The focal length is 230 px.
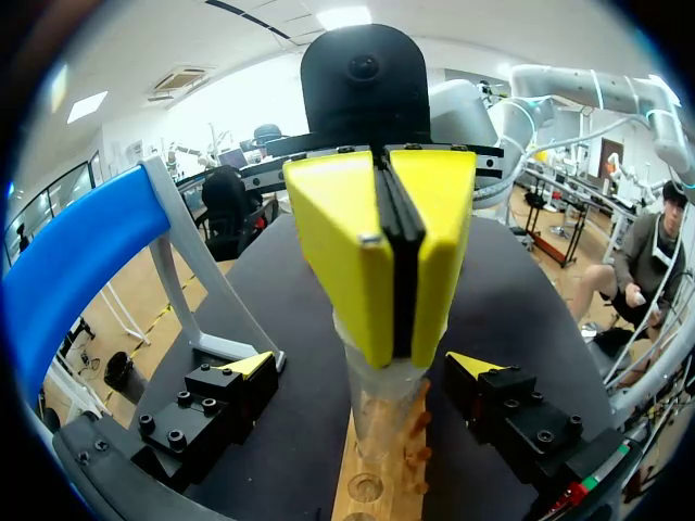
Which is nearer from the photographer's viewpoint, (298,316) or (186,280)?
(298,316)

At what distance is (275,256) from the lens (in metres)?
0.485

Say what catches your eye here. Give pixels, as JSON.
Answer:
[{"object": "tube", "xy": [375, 408]}]

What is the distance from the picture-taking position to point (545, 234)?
216.4 centimetres

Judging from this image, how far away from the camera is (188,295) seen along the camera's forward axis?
157.5 cm

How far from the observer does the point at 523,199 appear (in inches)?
127.48

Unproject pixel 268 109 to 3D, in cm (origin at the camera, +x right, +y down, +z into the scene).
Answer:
(-211.3, -383.7, 413.1)

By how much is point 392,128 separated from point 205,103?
6.092 m

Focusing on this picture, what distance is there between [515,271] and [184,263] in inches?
110.26

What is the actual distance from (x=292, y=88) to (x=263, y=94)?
2.473ft

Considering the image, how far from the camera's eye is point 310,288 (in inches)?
15.42

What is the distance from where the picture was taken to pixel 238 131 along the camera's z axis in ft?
14.688

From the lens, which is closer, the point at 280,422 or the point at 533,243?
the point at 280,422

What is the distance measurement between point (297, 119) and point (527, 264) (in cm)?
548.2

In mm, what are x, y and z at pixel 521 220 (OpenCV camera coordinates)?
(2152, -672, 2437)

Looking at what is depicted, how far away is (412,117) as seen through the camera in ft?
0.333

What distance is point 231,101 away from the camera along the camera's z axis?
3765 millimetres

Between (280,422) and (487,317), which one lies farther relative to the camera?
(487,317)
